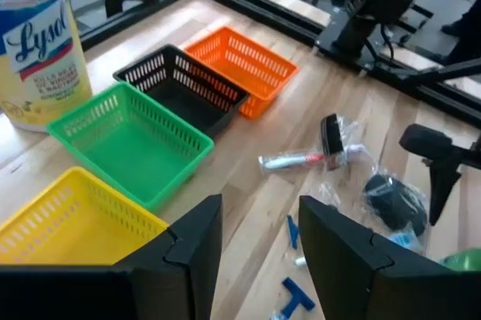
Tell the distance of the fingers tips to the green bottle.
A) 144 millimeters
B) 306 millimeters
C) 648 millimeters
B) 306 millimeters
